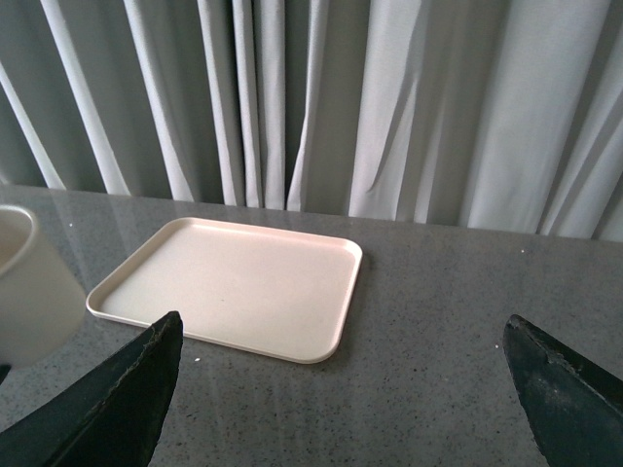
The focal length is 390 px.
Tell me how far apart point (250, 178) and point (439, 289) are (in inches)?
13.63

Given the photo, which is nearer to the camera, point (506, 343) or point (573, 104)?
point (506, 343)

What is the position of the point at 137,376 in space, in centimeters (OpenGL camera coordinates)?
(-3.4, -2.7, -7.6)

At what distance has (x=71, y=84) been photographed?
0.605 meters

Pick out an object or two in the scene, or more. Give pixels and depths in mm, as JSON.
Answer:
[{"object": "plate", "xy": [235, 282], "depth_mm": 497}]

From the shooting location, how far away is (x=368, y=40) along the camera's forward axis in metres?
0.490

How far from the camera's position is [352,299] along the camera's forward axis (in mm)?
471

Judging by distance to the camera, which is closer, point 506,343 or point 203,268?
point 506,343

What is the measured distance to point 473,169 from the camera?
0.582 meters

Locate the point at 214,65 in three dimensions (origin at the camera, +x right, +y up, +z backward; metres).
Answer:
(-0.136, 0.242, -0.540)

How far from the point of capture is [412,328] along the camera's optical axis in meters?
0.430

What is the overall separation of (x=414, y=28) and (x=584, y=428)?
0.466 metres

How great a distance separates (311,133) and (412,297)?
0.274 meters

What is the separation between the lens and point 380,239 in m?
0.586

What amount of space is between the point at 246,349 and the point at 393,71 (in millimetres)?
373

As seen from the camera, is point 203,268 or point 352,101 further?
point 352,101

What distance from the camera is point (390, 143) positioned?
54.3 cm

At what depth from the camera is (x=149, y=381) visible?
0.266 ft
